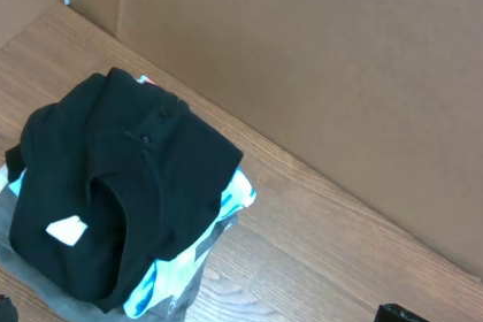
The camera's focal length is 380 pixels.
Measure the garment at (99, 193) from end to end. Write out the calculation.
Physical size ≈ 22.4 cm
Edges: (35, 267), (181, 100)
Size in pixels = √((181 - 35)² + (267 - 100)²) = 222 px
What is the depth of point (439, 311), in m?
0.634
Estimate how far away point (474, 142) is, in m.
0.473
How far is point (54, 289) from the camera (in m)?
0.405
